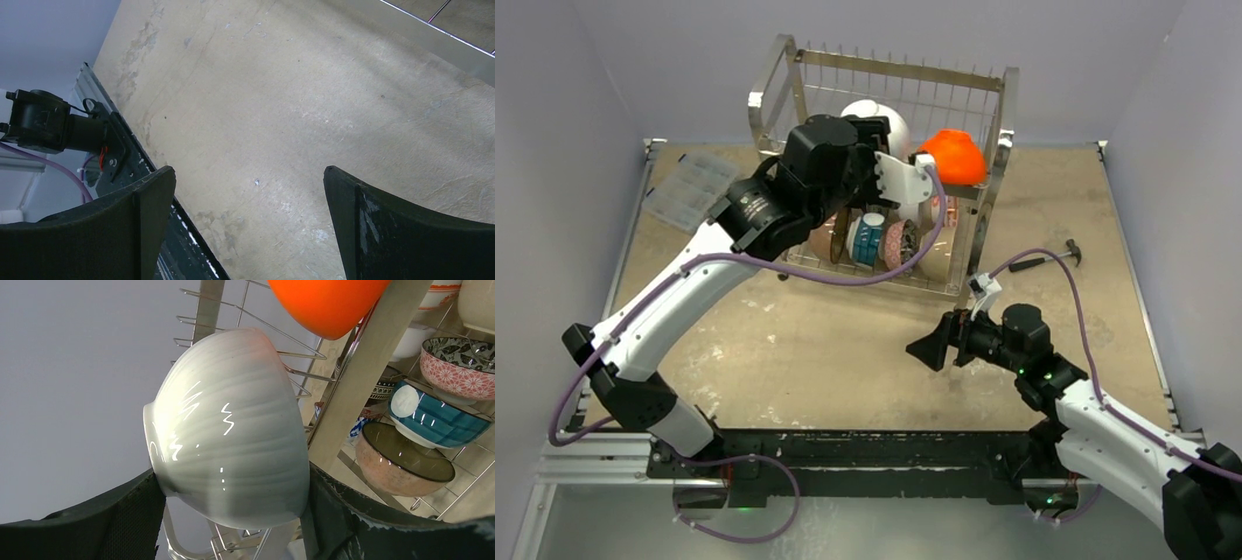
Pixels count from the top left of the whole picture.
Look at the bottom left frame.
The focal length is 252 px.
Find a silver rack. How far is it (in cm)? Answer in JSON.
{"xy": [373, 368], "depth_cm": 13.0}
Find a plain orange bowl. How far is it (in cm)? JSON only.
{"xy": [327, 304], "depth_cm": 9.6}
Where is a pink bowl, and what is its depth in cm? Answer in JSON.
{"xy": [461, 376], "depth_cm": 26.7}
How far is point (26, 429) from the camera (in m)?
0.479
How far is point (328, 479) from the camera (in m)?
0.109
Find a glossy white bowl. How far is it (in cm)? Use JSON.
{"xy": [227, 426], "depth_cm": 9.6}
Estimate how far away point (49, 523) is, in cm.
6.3
